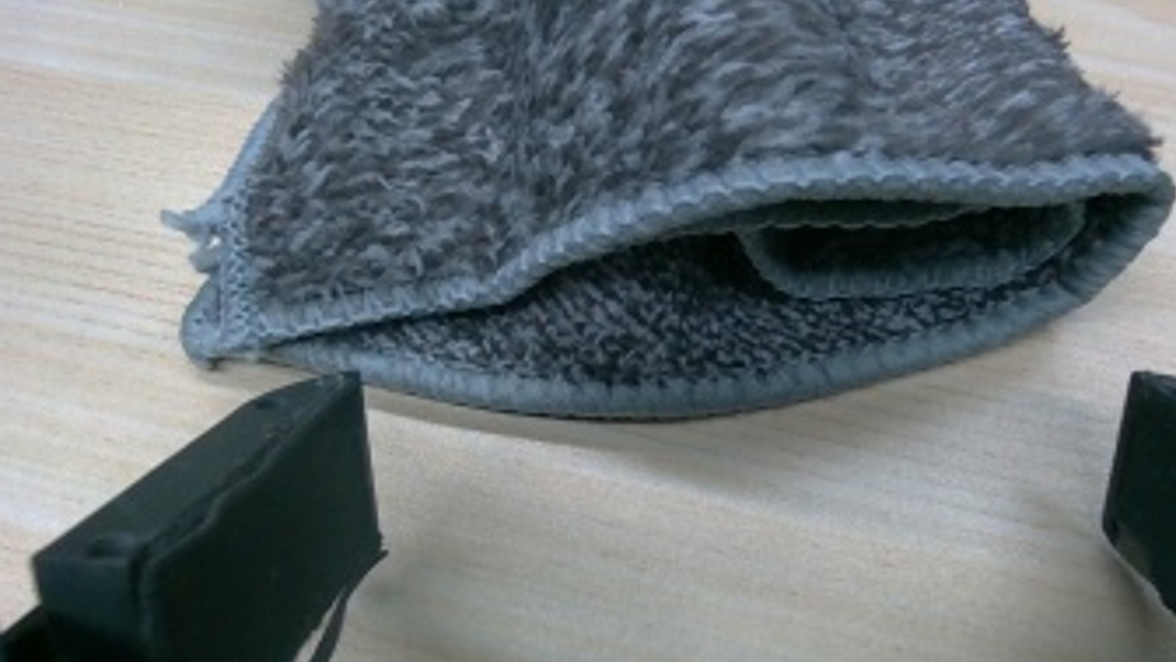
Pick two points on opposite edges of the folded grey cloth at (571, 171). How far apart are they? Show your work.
True span: about 11.7 cm
Edges: (232, 171), (1163, 171)
Span in pixels = 1163 - 232 = 931 px
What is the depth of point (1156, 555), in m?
0.08
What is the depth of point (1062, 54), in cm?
10.9
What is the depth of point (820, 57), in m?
0.08
